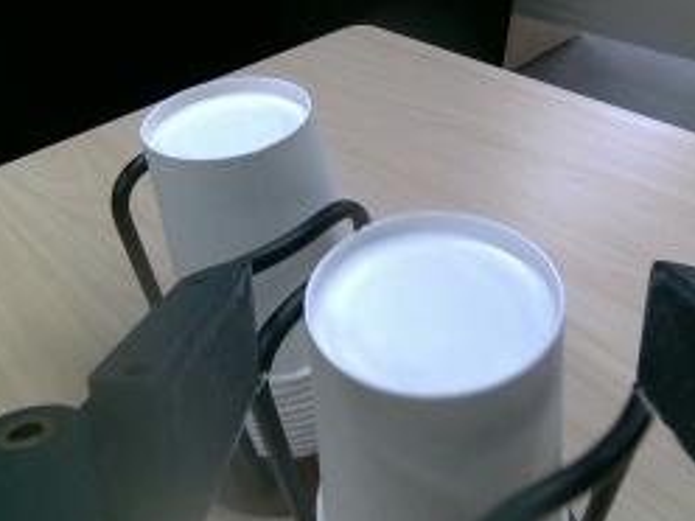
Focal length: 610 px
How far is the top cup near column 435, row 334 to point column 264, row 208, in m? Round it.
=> 0.08
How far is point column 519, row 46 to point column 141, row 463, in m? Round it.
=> 2.18
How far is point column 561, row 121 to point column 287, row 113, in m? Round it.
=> 0.34
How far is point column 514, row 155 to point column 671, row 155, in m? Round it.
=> 0.11
